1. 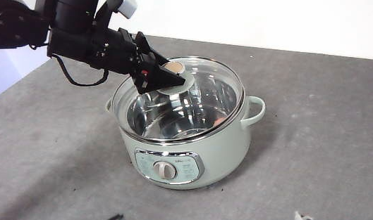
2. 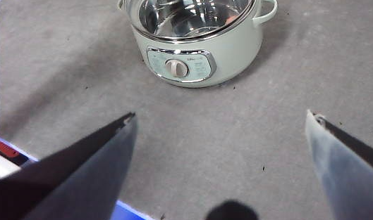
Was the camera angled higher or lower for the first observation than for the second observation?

higher

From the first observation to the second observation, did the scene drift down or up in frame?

up

